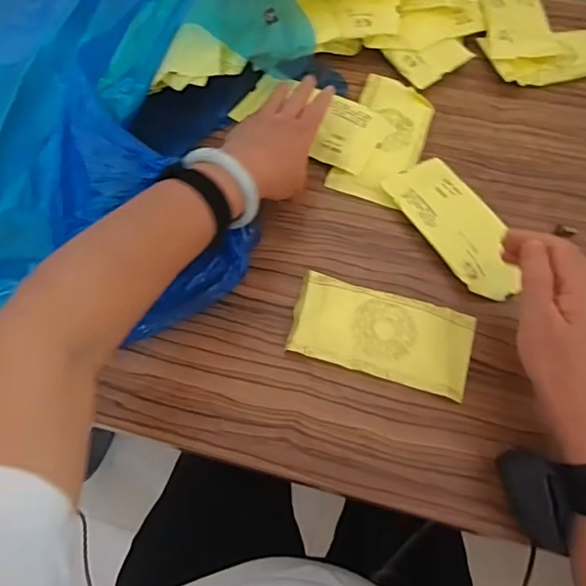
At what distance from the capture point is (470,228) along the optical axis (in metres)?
0.535

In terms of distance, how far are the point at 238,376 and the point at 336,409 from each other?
0.092 m

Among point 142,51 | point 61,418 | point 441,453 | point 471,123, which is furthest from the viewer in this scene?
point 471,123

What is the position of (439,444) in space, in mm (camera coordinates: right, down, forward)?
(123, 127, 444)

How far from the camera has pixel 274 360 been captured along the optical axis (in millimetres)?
484

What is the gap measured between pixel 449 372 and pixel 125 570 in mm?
429

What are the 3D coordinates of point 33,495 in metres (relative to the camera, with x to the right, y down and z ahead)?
(-0.127, 0.099, 0.259)

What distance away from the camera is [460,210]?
547 mm

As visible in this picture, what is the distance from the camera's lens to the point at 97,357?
13.44 inches

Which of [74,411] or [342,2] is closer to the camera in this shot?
[74,411]

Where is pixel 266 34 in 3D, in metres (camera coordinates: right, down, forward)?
(-0.030, -0.290, 0.595)

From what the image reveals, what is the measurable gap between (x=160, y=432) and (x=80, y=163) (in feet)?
0.791

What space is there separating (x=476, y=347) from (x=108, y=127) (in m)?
0.392

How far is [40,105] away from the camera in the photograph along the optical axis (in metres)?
0.496

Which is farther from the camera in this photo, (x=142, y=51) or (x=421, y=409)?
(x=142, y=51)

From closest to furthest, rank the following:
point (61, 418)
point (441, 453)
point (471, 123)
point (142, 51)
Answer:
point (61, 418) → point (441, 453) → point (142, 51) → point (471, 123)

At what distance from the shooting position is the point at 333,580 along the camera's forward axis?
1.603 ft

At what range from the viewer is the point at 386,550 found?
0.697 metres

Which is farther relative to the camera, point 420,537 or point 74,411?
point 420,537

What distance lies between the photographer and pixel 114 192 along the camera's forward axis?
46.7 cm

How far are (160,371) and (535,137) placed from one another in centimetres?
48.0

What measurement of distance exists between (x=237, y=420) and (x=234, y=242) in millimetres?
160

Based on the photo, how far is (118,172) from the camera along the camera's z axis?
1.533ft
